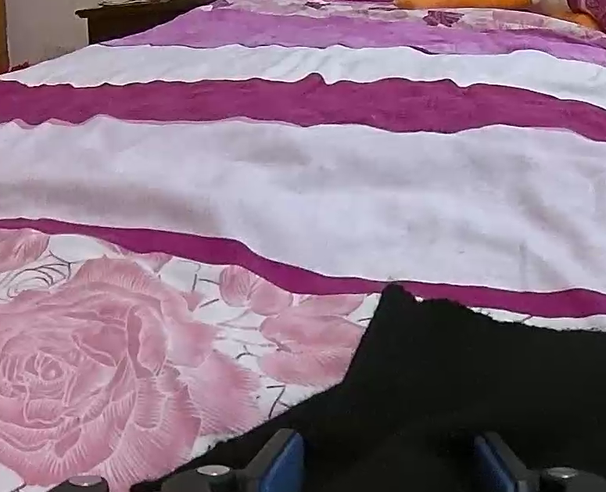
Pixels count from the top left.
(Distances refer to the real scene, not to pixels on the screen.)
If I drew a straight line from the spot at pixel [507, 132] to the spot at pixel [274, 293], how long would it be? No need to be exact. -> Just about 0.23m.
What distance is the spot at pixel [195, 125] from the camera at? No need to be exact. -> Around 0.42m.
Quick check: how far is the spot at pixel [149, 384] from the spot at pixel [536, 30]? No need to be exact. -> My estimate is 1.16m.
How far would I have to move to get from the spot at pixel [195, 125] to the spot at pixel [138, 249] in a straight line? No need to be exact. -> Roughly 0.18m in a straight line.
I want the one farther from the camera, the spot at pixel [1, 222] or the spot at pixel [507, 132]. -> Probably the spot at pixel [507, 132].
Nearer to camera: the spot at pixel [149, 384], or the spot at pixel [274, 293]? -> Pretty sure it's the spot at pixel [149, 384].
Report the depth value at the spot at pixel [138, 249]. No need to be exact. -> Looks like 0.26m.
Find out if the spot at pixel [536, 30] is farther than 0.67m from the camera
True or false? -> True.
